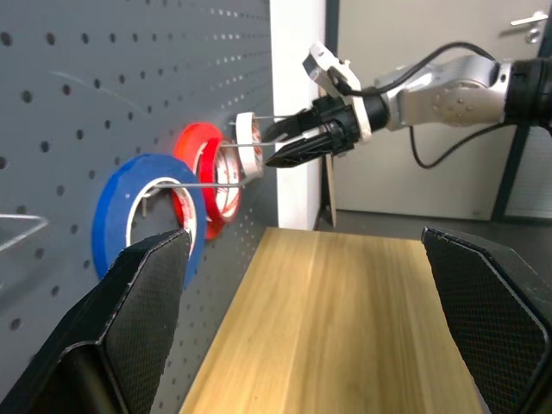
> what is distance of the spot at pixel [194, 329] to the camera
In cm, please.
34.8 cm
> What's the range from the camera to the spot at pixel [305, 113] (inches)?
16.2 in
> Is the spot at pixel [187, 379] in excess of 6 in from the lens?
yes
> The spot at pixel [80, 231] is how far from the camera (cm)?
19.2 cm
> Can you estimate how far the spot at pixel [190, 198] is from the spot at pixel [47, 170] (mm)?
117 mm
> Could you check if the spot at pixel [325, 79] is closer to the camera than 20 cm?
no
